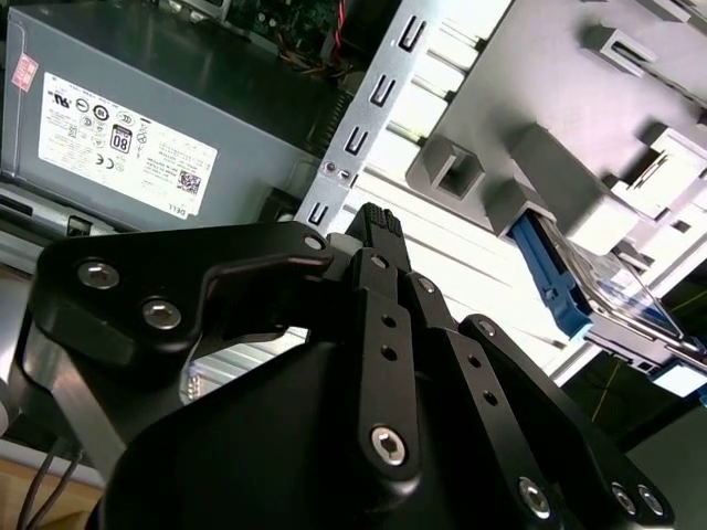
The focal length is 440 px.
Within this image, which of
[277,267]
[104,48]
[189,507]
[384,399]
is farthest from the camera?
[104,48]

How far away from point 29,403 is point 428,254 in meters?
0.355

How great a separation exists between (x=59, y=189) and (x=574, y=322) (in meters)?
0.277

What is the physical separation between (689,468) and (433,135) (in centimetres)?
192.1

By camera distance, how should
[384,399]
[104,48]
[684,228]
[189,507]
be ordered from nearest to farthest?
1. [189,507]
2. [384,399]
3. [104,48]
4. [684,228]

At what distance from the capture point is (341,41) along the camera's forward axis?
0.171 meters

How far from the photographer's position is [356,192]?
0.379 meters

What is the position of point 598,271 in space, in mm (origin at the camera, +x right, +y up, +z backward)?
(166, -6, -292)

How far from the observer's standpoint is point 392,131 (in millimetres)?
348

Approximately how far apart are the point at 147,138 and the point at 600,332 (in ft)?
0.849

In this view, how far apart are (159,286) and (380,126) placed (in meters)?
0.122

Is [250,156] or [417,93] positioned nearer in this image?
[250,156]

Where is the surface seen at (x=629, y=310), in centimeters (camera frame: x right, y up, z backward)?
(16.8, -2.9, -26.2)

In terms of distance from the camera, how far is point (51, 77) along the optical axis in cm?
18.5

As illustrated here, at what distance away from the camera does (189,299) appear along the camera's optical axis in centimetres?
7.7

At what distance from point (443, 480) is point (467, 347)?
0.115 ft

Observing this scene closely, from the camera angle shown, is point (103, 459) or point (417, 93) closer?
point (103, 459)

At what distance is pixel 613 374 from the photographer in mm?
1583

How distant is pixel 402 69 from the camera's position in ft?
0.531

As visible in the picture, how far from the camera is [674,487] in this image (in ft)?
5.326

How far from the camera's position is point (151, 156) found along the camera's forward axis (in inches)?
7.96

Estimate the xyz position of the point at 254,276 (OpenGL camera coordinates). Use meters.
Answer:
(-0.022, -0.003, -0.098)

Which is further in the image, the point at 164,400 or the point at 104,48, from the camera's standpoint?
the point at 104,48
